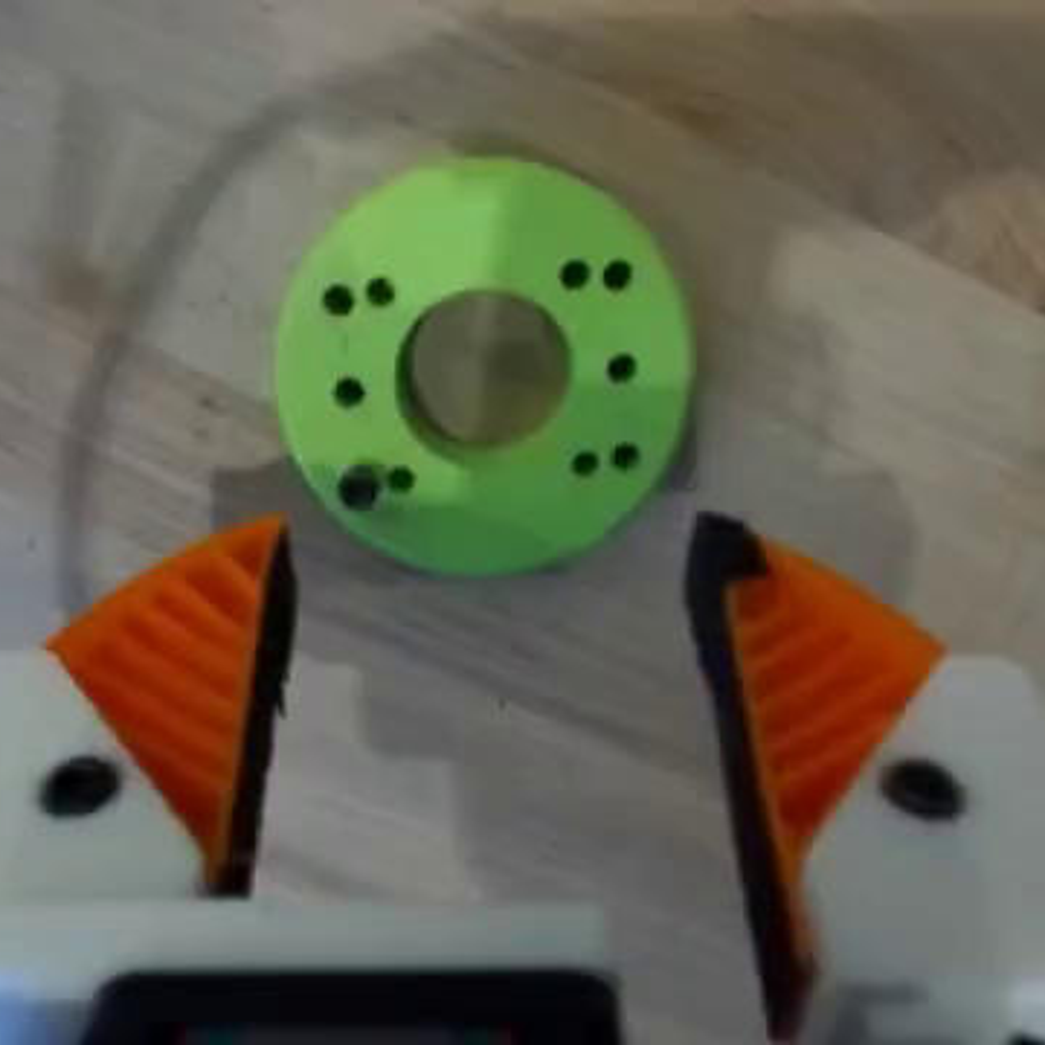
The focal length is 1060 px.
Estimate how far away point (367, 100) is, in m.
0.222
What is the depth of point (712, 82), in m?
0.223
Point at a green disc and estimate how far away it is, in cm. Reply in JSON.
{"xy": [480, 494], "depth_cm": 22.7}
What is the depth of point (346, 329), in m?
0.217
